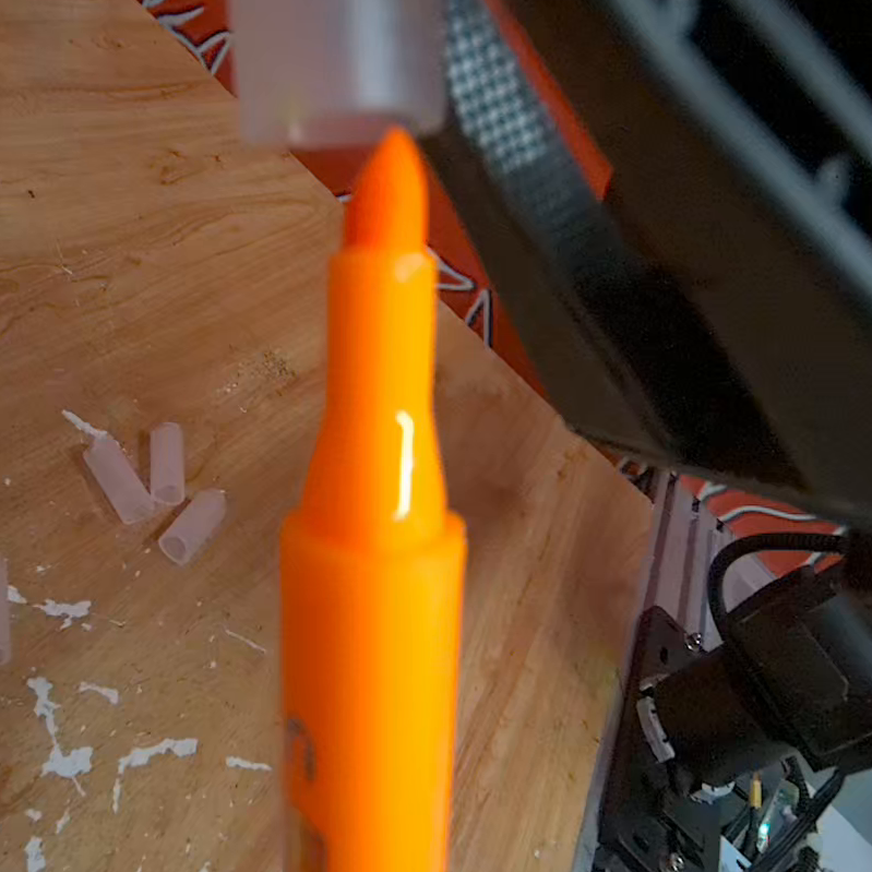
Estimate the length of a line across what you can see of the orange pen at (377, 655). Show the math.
Physical size ≈ 1.5 cm
Opposite edges: (281, 655), (460, 655)
Size in the image = 460 - 281 = 179 px
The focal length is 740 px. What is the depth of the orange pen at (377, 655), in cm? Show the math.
Distance = focal length · physical size / size in the image = 740 · 1.5 / 179 = 6.2 cm
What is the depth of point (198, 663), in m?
0.297
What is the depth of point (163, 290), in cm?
42.9
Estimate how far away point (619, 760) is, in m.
0.400
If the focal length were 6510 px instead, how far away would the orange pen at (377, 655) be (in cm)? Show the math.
Distance = focal length · physical size / size in the image = 6510 · 1.5 / 179 = 54.6 cm
